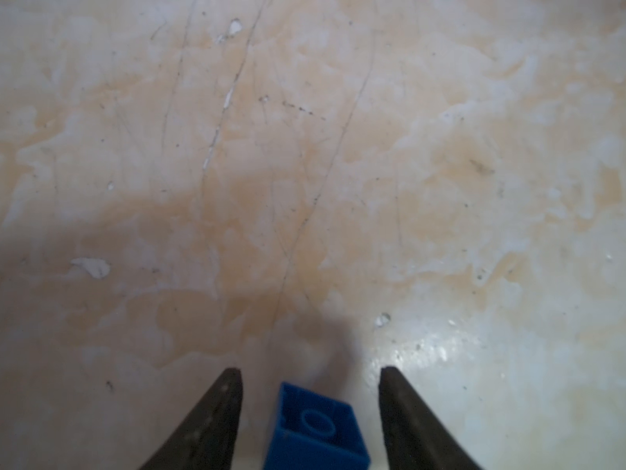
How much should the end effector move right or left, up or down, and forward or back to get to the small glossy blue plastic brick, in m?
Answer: right: 0.001 m / down: 0.004 m / back: 0.017 m
